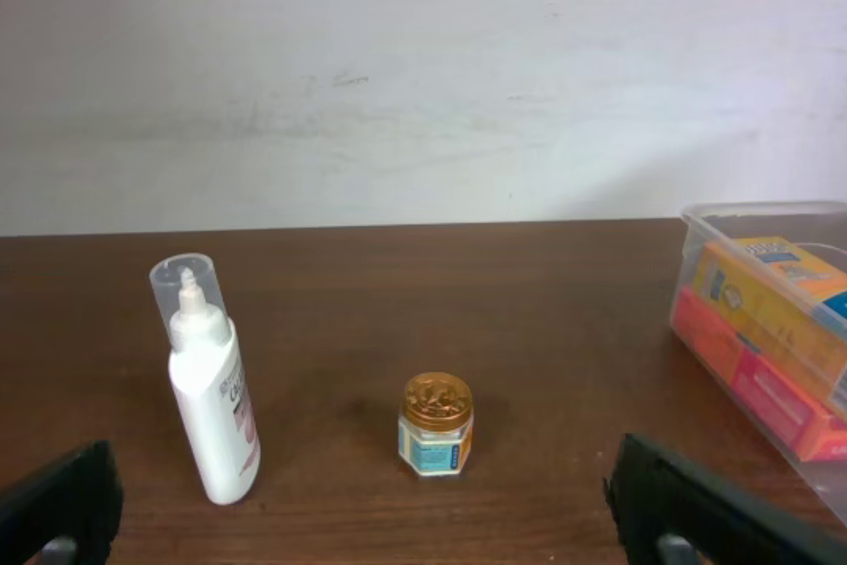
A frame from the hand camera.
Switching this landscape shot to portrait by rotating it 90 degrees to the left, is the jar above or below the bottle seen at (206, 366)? above
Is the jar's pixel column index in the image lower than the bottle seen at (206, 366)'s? no
